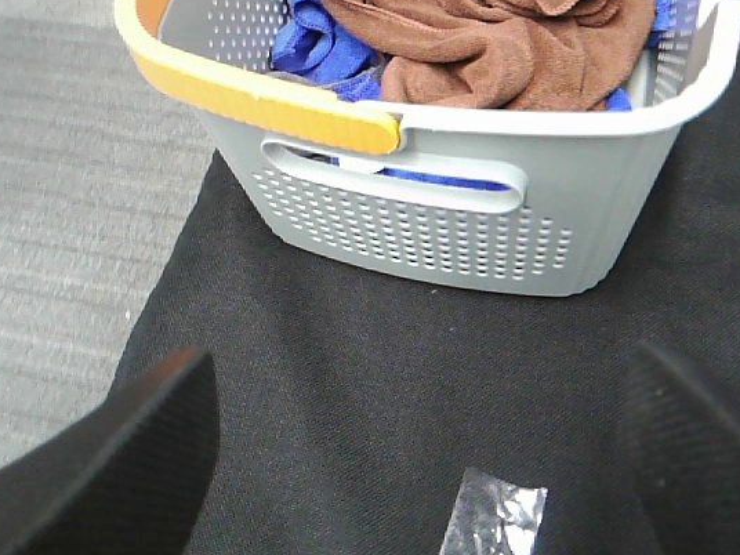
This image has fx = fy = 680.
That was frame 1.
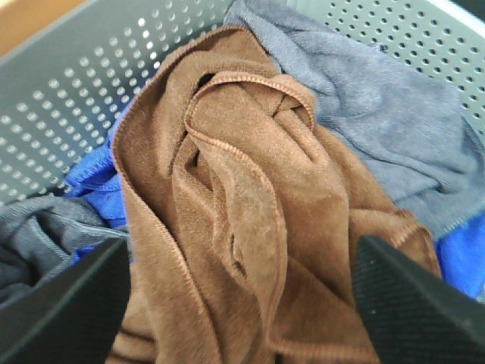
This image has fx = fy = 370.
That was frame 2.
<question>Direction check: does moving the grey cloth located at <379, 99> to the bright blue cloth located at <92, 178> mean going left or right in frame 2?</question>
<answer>Left</answer>
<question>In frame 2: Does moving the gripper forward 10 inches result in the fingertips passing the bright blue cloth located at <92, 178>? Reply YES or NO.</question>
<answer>YES</answer>
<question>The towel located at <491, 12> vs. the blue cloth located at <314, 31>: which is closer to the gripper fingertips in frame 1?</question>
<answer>The towel</answer>
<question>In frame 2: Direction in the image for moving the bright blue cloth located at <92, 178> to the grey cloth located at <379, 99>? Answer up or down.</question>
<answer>Up</answer>
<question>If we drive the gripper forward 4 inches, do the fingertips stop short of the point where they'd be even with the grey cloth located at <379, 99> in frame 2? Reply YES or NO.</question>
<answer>YES</answer>
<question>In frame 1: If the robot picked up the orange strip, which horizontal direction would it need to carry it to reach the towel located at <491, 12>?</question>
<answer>Right</answer>
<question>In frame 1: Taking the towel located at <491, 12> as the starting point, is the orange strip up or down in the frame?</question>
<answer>Down</answer>
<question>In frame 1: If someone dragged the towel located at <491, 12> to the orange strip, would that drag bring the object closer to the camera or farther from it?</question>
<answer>Closer</answer>
